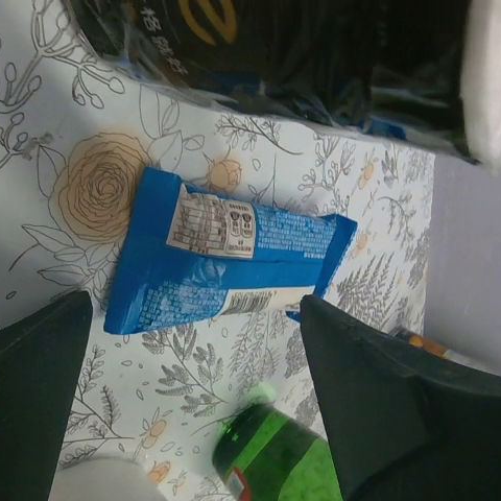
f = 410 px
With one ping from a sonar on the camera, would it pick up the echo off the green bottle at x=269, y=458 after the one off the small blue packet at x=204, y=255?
Yes.
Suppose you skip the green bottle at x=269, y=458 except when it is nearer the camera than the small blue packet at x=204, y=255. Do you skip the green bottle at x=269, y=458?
Yes.
